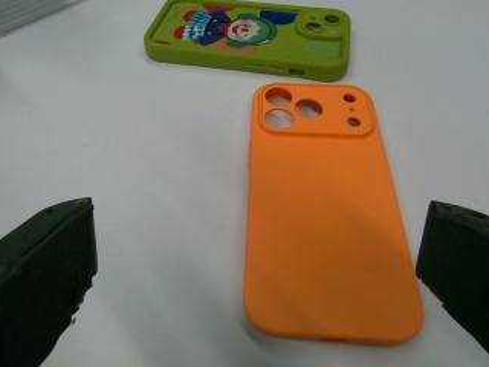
how wide the orange case @ [332, 286] is? 2.9 inches
Which of the lime-green phone case @ [260, 37] or the orange case @ [332, 286] is the shorter distance from the camera? the orange case
what is distance between the lime-green phone case @ [260, 37] and the orange case @ [332, 286] 7.3 inches
